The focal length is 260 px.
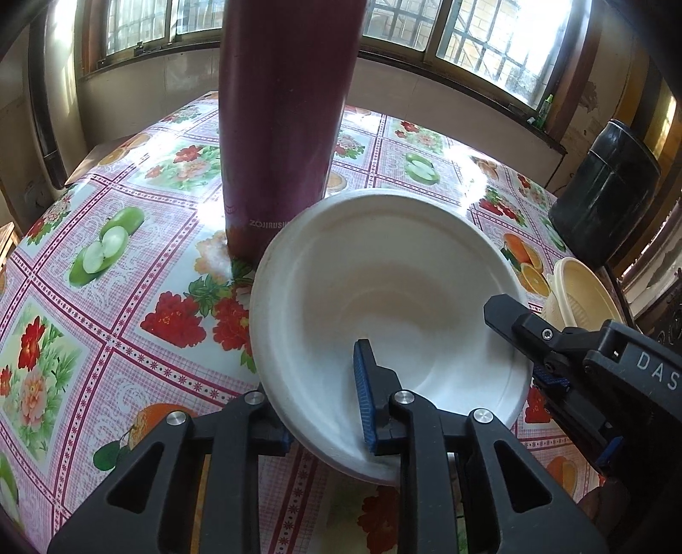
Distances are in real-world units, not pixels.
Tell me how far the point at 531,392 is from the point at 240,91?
24.2cm

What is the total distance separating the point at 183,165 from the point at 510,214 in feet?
1.284

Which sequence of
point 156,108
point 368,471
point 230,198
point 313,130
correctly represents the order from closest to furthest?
point 368,471
point 313,130
point 230,198
point 156,108

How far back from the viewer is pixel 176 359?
0.114m

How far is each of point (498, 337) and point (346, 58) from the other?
0.480 feet

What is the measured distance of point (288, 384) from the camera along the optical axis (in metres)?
0.070

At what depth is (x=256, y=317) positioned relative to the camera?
79mm

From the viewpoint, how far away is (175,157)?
223mm

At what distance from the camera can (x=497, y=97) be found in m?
0.759

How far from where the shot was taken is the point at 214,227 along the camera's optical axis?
0.173 meters

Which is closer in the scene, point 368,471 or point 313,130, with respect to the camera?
point 368,471

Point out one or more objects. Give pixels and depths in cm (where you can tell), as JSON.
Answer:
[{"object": "white paper bowl", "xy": [384, 294], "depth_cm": 13.7}, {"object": "tall maroon flask", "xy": [281, 128], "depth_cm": 9.6}, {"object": "cream bowl", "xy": [584, 289]}, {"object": "black cylindrical container", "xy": [605, 191]}, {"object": "tablecloth", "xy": [127, 256], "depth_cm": 14.4}]

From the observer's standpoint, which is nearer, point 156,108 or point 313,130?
point 313,130

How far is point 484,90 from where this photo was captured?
758mm

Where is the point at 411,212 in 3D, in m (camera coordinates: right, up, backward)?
(0.044, 0.035, -0.130)

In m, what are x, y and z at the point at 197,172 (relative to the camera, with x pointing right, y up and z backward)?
(-0.122, 0.101, -0.212)

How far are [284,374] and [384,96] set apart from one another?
1092 millimetres

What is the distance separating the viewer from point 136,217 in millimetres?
167
